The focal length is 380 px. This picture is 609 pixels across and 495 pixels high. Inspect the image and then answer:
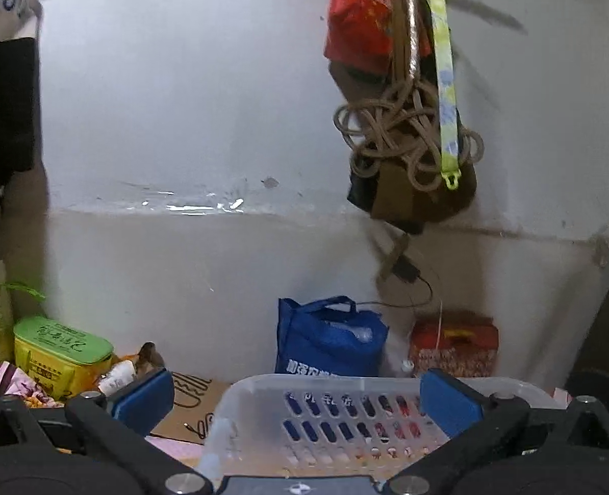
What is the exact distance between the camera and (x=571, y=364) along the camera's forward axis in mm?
1039

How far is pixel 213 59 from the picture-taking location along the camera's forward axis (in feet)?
2.82

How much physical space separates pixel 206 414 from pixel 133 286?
0.38 m

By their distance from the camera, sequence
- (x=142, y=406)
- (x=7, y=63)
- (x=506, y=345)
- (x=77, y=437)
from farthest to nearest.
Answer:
(x=506, y=345) > (x=7, y=63) > (x=142, y=406) > (x=77, y=437)

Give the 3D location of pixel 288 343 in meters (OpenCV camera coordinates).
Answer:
(-0.037, 0.221, 0.857)

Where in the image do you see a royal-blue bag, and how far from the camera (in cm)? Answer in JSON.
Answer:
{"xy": [329, 339], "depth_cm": 82.0}

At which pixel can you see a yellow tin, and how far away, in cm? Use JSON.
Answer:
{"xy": [58, 354], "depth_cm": 75.4}

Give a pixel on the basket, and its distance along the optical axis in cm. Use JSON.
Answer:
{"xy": [377, 384], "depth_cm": 30.2}

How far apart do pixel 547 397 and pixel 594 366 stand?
1008 millimetres

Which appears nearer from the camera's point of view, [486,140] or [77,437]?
[77,437]

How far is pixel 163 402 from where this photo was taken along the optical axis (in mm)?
114

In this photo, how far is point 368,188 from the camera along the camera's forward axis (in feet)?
2.41

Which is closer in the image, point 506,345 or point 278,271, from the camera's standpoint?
point 278,271

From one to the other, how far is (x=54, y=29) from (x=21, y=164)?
1.388 feet

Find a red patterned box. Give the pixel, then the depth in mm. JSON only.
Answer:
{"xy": [452, 343], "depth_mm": 951}

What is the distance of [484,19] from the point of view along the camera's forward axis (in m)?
0.90

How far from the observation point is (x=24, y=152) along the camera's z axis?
755mm

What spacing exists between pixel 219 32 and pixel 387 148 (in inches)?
21.40

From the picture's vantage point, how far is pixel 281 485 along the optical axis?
0.06 m

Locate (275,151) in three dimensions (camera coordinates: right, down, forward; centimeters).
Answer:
(-6.9, -23.4, 90.4)

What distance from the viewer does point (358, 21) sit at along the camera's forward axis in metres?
0.69
